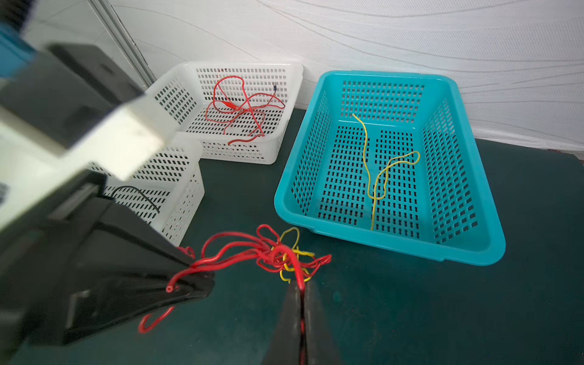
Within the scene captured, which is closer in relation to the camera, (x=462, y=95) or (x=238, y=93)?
(x=462, y=95)

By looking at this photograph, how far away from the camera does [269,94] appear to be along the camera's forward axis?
1.789 feet

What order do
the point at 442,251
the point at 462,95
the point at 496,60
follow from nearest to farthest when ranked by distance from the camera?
the point at 442,251 → the point at 496,60 → the point at 462,95

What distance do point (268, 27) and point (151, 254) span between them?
0.482 meters

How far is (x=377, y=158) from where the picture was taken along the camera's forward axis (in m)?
0.427

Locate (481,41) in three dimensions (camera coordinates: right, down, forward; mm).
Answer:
(304, -214, 347)

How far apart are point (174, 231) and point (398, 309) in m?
0.343

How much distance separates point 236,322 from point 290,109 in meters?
0.329

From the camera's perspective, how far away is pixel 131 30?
0.601 m

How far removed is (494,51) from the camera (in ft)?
1.150

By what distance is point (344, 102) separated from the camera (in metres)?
0.476

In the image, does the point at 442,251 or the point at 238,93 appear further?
the point at 238,93

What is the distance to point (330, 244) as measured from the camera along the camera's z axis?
33.7cm

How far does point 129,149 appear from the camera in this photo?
82 mm

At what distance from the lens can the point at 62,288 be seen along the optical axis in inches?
3.75

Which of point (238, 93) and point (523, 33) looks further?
point (238, 93)

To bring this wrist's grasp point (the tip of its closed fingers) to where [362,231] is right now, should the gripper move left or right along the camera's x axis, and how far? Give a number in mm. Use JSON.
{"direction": "right", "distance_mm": 70}

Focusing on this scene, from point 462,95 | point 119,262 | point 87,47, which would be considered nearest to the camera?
point 87,47

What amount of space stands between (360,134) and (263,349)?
413 millimetres

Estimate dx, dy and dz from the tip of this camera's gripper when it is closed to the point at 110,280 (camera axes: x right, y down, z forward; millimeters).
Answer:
(-100, 1, 14)

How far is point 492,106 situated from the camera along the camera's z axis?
415mm

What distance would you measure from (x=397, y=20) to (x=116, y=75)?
1.422 ft

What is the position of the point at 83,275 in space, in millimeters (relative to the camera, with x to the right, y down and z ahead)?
(-105, 45, 99)

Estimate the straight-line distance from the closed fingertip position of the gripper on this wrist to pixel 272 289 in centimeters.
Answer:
23.9

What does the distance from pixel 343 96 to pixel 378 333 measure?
415 mm

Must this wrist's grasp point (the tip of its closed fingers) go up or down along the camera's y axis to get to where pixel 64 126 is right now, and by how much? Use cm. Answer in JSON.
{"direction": "up", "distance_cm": 6.7}

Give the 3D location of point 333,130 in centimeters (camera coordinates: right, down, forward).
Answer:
(7.4, -10.2, 48.7)
